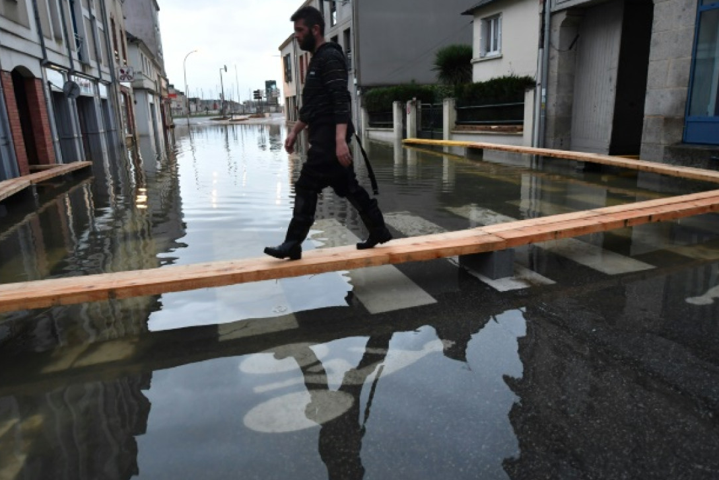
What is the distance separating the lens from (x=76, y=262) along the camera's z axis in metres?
5.26

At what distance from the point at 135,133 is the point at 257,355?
99.4ft

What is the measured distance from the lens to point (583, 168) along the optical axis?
1076cm

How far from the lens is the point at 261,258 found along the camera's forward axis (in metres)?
3.90

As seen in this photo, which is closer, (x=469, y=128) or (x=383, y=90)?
(x=469, y=128)

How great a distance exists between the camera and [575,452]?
7.22 ft

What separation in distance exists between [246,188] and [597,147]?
8693 millimetres

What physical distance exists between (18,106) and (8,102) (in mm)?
3173

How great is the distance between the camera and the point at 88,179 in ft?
40.5

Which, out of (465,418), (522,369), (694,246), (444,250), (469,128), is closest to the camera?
(465,418)

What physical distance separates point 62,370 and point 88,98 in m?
20.9

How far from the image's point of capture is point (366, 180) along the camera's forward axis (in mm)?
10812

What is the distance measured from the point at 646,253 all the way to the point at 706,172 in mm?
2956

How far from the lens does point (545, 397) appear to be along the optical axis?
260cm

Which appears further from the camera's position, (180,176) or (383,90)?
(383,90)

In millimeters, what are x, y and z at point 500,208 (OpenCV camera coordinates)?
(2011, -451, 7300)

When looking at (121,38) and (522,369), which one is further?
(121,38)

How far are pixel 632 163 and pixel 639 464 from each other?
7372 mm

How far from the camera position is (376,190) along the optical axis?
4.03m

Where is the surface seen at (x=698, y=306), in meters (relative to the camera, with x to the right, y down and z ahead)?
(2.42, 0.47, 3.65)

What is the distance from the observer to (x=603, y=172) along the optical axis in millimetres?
10600

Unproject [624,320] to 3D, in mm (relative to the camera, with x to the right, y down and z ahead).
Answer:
(1788, 540, 3464)

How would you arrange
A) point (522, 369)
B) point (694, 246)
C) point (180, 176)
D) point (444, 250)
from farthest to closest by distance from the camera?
point (180, 176), point (694, 246), point (444, 250), point (522, 369)
